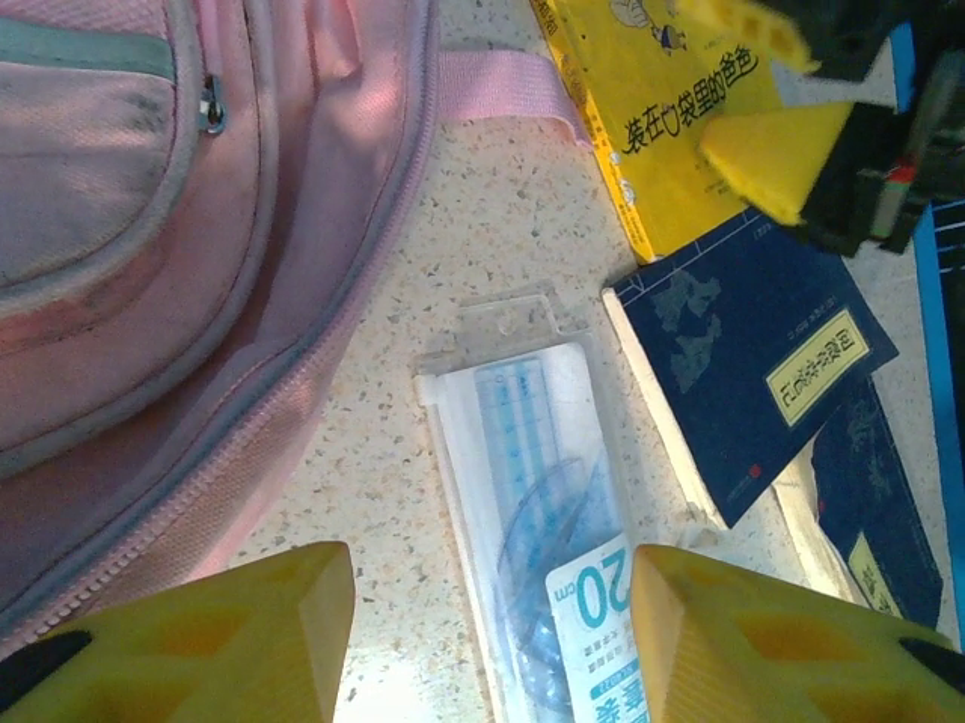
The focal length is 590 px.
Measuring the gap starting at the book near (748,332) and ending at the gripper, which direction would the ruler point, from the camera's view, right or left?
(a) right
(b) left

b

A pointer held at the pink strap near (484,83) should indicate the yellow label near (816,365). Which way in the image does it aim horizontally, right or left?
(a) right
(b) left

a

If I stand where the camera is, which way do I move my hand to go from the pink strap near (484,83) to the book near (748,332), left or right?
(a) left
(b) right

b

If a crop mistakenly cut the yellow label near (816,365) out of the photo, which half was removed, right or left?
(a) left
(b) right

b

